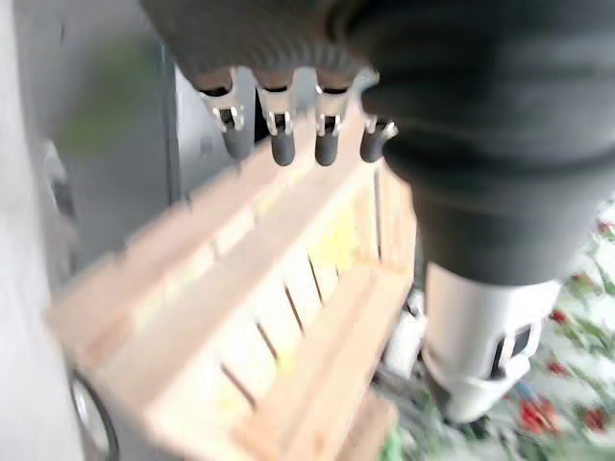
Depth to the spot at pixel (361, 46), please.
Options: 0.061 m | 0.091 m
0.061 m
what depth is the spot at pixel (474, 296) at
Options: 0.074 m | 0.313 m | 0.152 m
0.074 m
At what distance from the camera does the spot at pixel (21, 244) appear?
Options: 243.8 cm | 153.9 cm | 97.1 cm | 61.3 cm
61.3 cm
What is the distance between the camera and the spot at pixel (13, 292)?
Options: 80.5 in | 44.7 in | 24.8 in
24.8 in
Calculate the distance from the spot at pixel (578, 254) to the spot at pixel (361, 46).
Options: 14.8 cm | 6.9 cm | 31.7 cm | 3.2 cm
6.9 cm
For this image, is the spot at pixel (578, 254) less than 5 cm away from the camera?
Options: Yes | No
No
